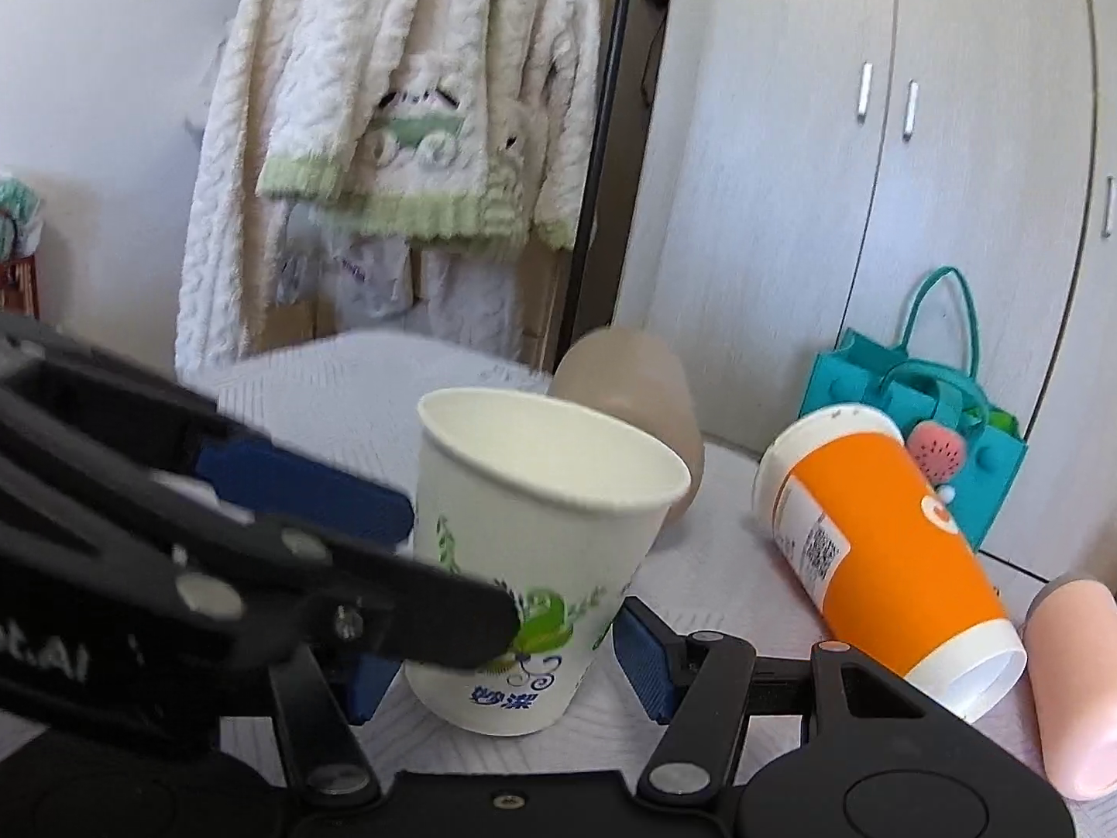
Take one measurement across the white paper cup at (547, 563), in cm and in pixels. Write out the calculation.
True span ≈ 9.0 cm
Edges: (539, 729), (556, 399)
Span in the image = √((556 - 539)² + (729 - 399)²) = 330 px
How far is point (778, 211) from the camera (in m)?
0.70
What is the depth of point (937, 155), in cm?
53.8
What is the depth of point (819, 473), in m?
0.21
